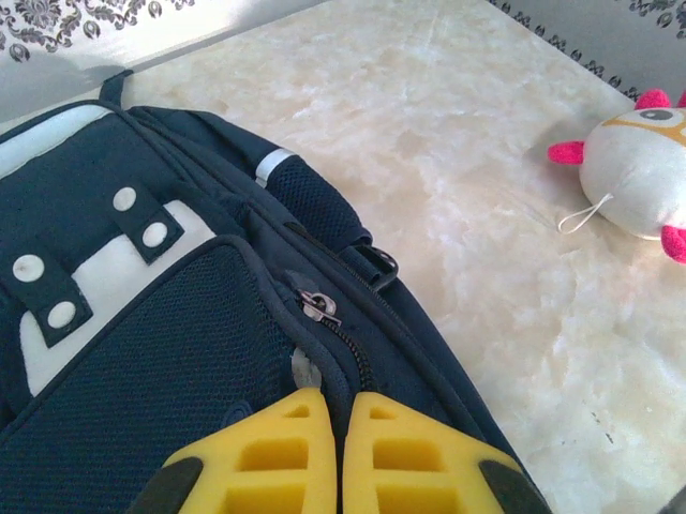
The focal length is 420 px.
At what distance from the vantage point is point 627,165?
1.036 feet

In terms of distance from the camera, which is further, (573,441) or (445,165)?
(445,165)

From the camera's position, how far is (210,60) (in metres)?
0.42

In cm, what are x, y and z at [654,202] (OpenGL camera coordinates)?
(23.7, 4.3, -31.0)

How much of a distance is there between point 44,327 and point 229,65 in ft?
1.04

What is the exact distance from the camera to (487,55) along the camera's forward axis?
466mm

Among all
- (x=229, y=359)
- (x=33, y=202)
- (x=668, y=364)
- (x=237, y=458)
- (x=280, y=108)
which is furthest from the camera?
(x=280, y=108)

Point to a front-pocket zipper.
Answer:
(316, 306)

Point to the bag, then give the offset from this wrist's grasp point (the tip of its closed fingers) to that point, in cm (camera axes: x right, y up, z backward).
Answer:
(341, 411), offset (0.0, 0.5, 1.3)

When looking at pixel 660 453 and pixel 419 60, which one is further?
pixel 419 60

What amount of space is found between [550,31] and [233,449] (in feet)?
2.17

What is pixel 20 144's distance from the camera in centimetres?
25.9

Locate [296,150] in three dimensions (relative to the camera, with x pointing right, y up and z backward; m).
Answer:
(-0.035, 0.097, -0.373)

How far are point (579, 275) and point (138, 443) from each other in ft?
1.09

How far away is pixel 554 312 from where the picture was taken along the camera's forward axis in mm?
319

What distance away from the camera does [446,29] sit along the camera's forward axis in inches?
18.98

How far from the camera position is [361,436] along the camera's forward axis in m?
0.07

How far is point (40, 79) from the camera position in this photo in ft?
1.19

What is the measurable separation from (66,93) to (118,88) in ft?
0.15
